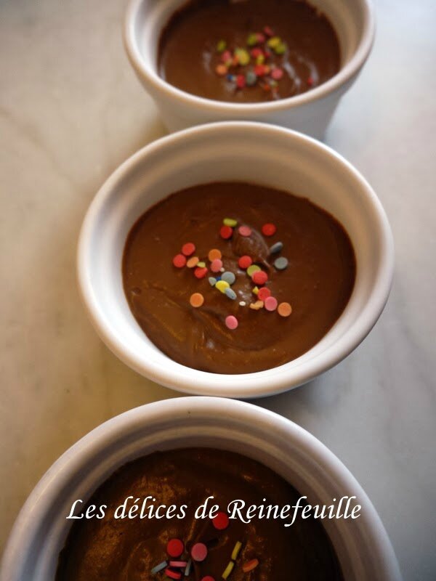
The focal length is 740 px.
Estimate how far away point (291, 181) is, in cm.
23.8
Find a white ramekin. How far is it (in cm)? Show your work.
Location: (256, 168)
Edges: (78, 259), (387, 226)
Size in pixels = √((387 - 78)² + (259 - 226)²) = 311 px
True size ≈ 9.4 cm
Distance = focal length · true size / size in pixels = 740 · 9.4 / 311 = 22.4 cm
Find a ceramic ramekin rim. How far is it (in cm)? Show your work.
Location: (256, 378)
Edges: (79, 271), (384, 304)
Size in pixels = √((384 - 79)² + (304 - 271)²) = 307 px
True size ≈ 8.3 cm
Distance = focal length · true size / size in pixels = 740 · 8.3 / 307 = 20.0 cm
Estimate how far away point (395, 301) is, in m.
0.236
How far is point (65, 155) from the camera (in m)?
0.275
